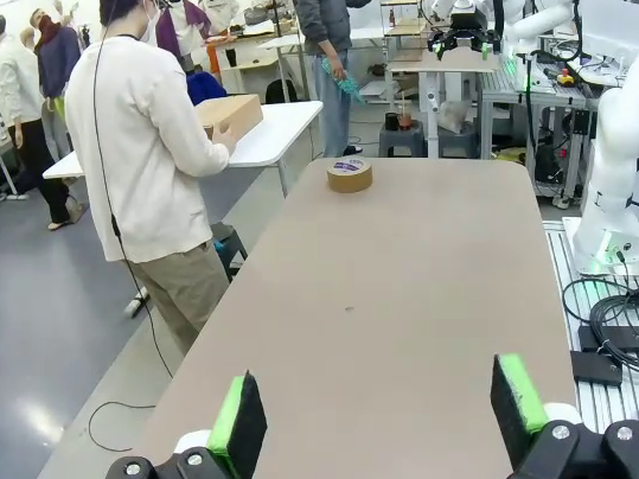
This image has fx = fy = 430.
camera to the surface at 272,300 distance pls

around 0.75 metres

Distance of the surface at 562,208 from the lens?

around 2.32 metres

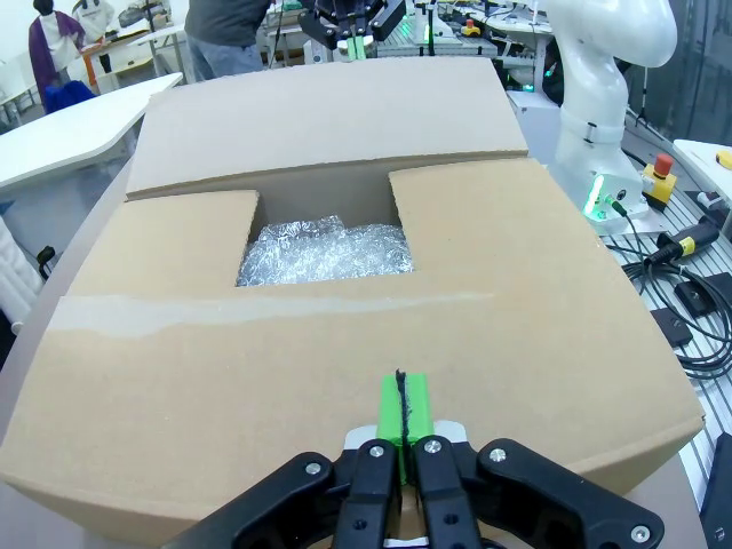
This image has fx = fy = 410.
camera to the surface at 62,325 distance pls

around 0.20 metres

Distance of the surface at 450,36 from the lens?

around 1.79 metres

